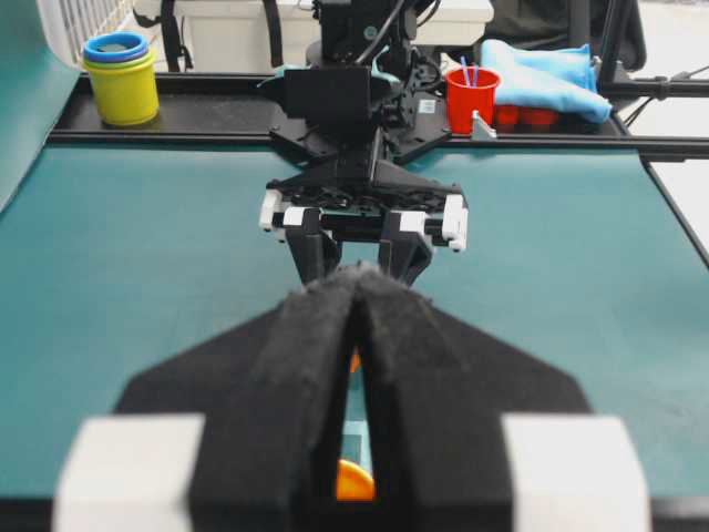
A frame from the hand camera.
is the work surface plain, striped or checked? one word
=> Plain
What distance separates the red cup seen at (472, 98) from the camera in centimeters?
=> Around 79.4 cm.
Need depth of pixel (277, 335) from the camera. Measure in centimeters.
=> Around 7.8 cm.
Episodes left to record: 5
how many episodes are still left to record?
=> 5 episodes
Not the pixel distance, the real one: how far is the blue cloth seen at (543, 65) from the red cup seen at (472, 98) in centimeters?
=> Around 17.0 cm.
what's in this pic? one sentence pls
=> A wrist-camera view over a teal work surface, with black gripper fingers in the foreground, another black robot arm opposite, and colourful cups and a light blue cloth along the far edge.
hey which is further back, the blue cloth seen at (543, 65) or pixel (24, 394)
=> The blue cloth seen at (543, 65).
